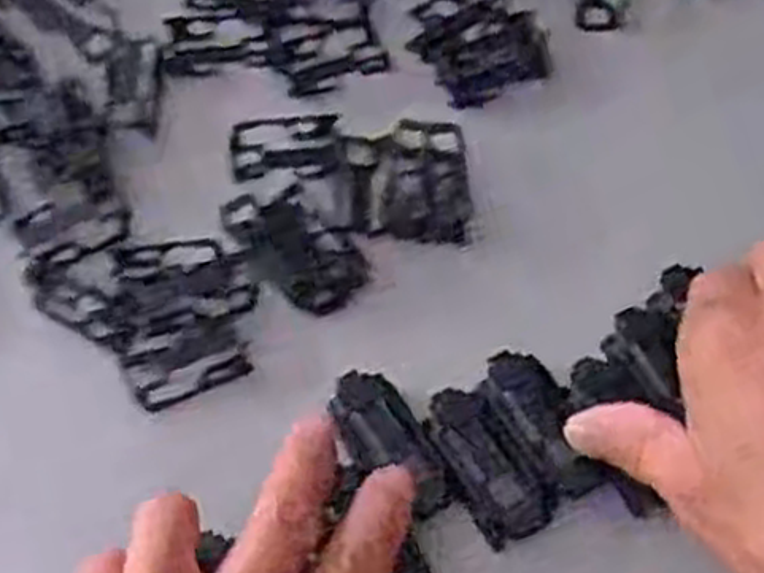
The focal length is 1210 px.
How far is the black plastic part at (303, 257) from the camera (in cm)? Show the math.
Edge pixels: (240, 195), (350, 299)
True size ≈ 5.0 cm
Apparent size = √((350 - 240)² + (299 - 195)²) = 151 px
Depth = focal length × true size / apparent size = 1210 × 5.0 / 151 = 40.1 cm
